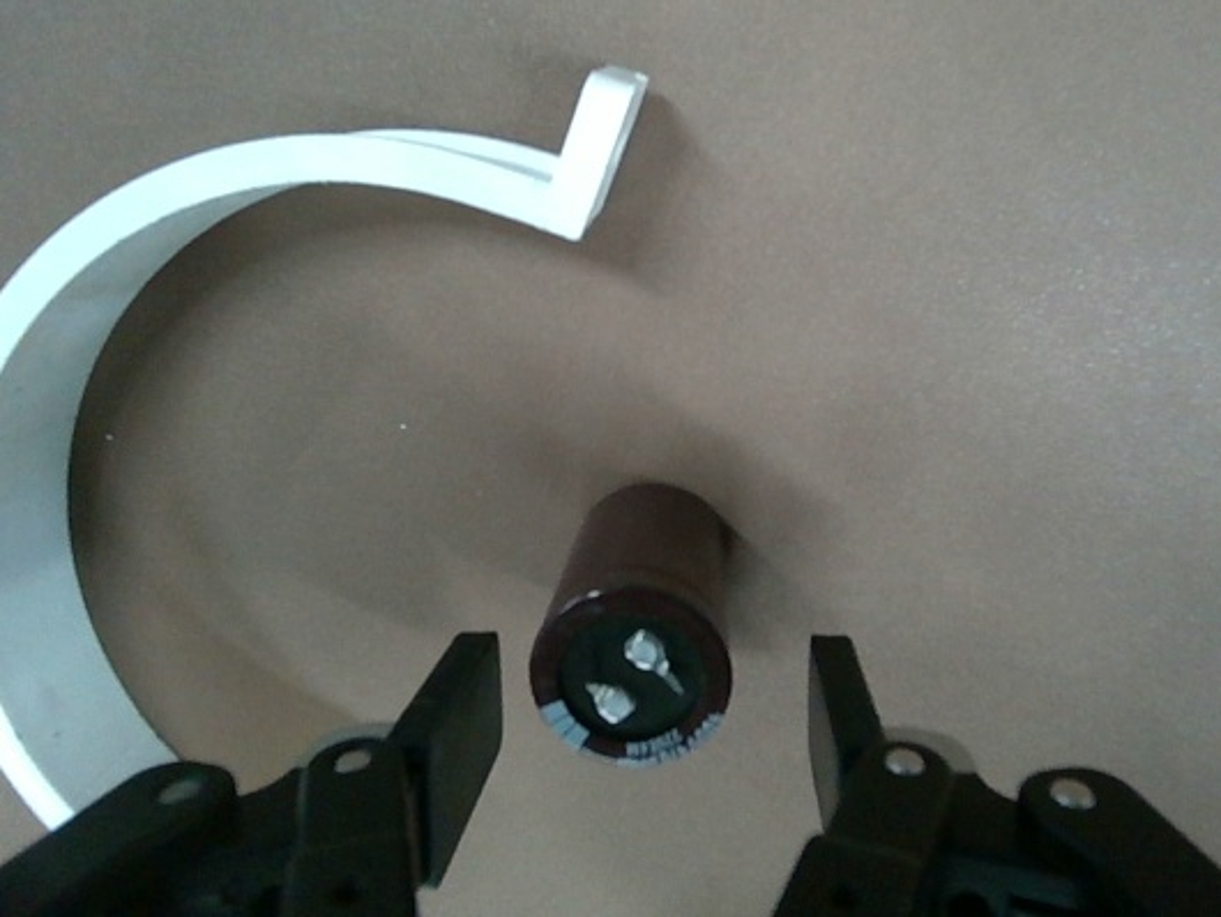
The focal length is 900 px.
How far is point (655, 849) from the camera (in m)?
0.18
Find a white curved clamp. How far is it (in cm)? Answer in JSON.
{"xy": [58, 720], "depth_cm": 16.5}
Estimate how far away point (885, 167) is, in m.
0.15
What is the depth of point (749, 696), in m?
0.17
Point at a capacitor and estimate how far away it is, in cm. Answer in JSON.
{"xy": [632, 662], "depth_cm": 12.3}
